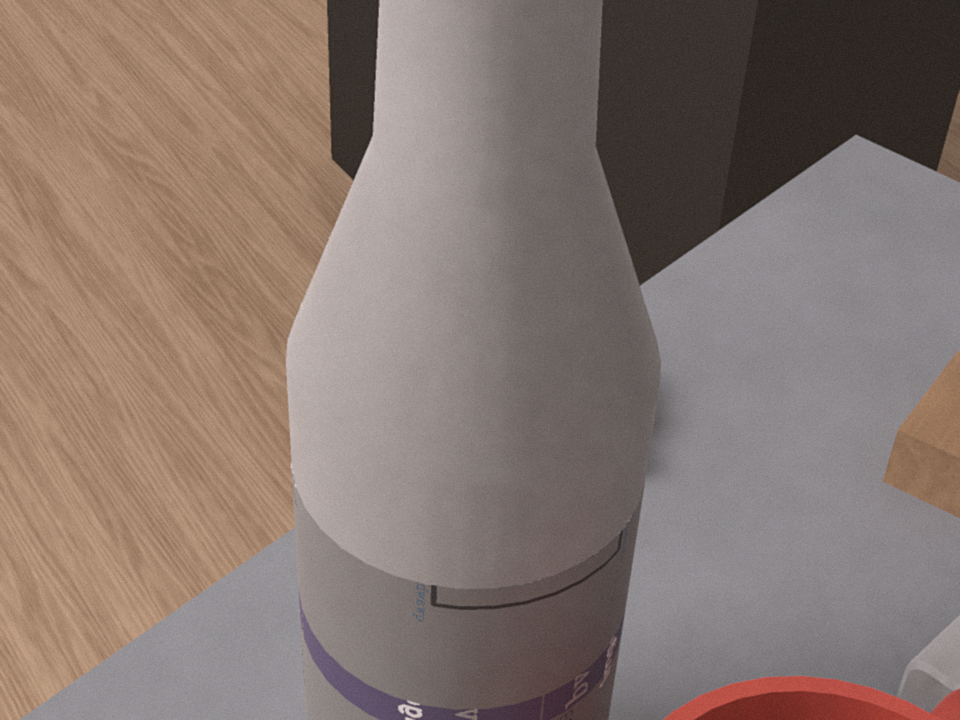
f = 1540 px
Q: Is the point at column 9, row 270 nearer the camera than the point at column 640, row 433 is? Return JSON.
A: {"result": false}
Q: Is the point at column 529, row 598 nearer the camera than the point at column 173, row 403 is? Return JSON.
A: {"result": true}
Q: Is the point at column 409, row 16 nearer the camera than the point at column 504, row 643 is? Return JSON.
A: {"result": true}
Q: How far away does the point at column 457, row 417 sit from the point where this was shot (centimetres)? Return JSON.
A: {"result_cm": 22.0}
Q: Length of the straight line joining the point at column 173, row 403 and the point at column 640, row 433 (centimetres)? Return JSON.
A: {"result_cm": 143.1}
